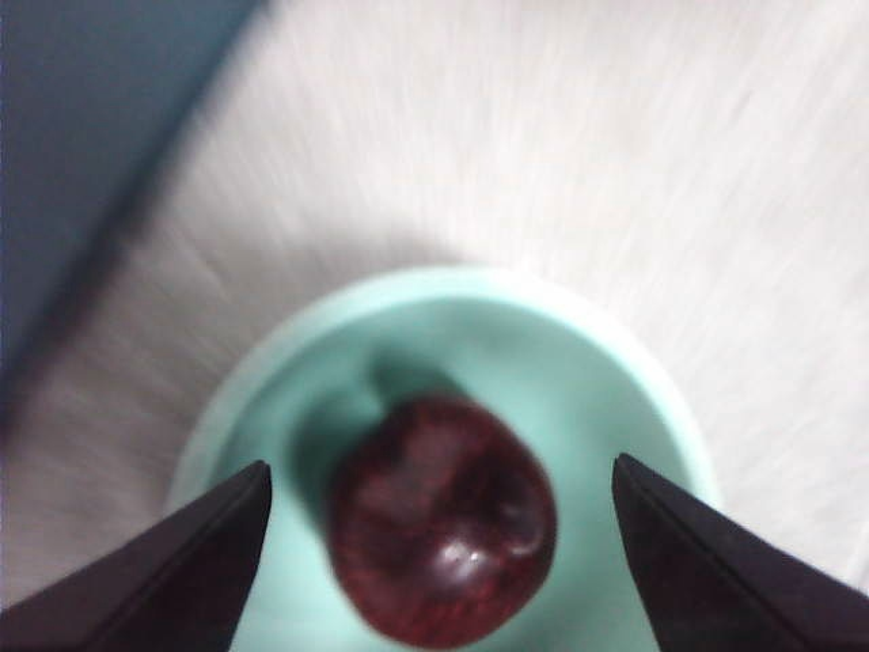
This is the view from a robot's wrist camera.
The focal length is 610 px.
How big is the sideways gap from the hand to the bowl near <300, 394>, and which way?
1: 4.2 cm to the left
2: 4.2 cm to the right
1: 4.2 cm to the left
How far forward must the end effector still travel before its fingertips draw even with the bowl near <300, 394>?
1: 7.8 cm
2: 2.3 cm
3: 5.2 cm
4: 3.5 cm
3: 5.2 cm
